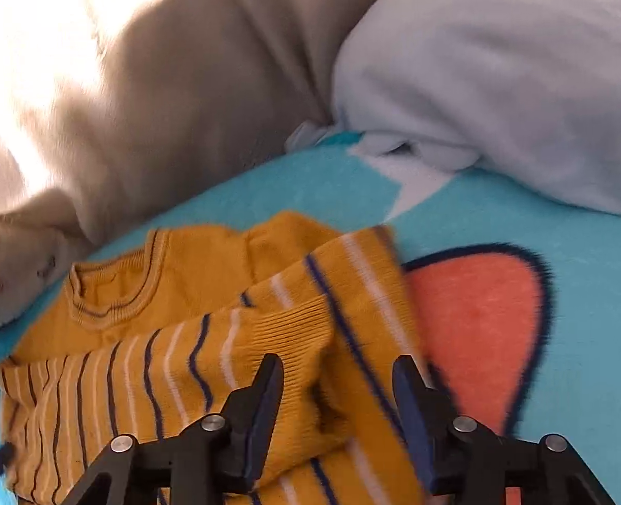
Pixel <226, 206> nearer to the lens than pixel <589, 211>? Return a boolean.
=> False
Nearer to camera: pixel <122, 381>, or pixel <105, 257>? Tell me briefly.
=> That's pixel <122, 381>.
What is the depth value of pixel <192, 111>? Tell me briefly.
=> Pixel <192, 111> sits about 0.248 m away.
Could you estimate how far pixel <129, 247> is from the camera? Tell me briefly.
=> It's 0.248 m away.
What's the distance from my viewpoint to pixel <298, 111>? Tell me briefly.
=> Maybe 0.273 m.
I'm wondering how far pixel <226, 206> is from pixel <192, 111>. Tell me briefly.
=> Somewhere around 0.100 m.
